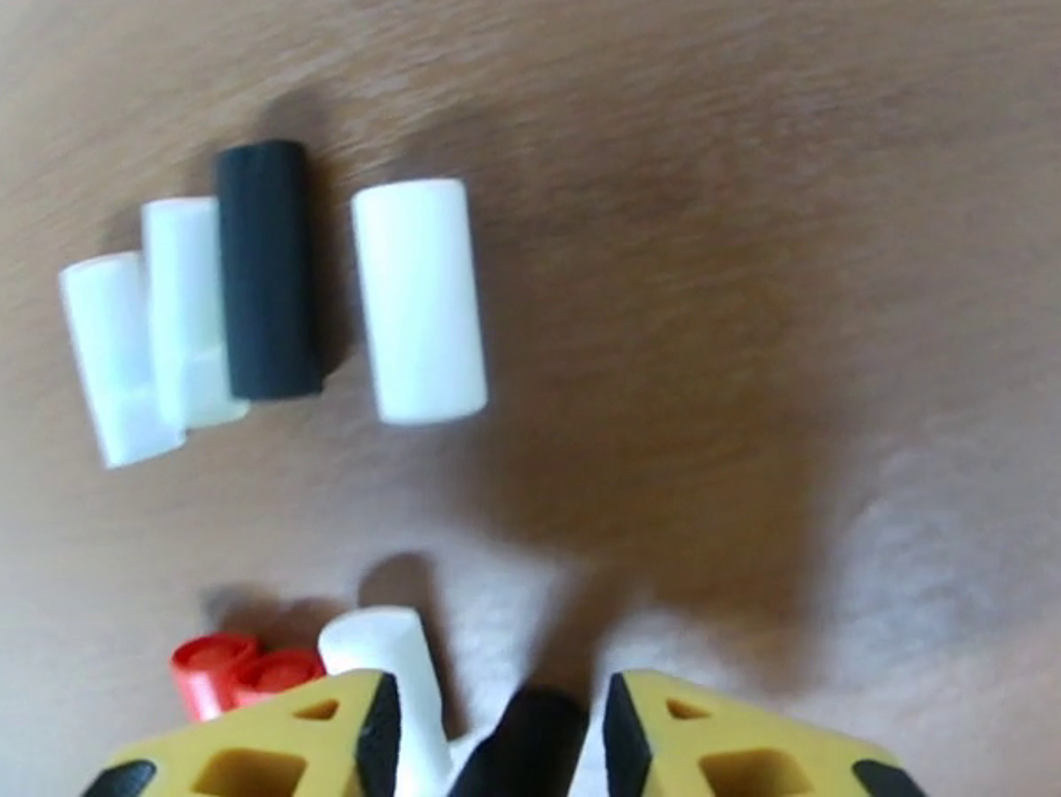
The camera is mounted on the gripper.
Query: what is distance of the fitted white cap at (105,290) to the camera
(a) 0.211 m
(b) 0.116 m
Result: b
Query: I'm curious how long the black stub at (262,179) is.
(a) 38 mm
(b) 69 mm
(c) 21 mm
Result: a
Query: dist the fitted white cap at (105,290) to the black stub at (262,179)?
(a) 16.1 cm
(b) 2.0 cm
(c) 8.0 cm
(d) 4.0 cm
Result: d
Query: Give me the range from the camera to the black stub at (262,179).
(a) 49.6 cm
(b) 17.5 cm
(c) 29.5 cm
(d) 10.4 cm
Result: d
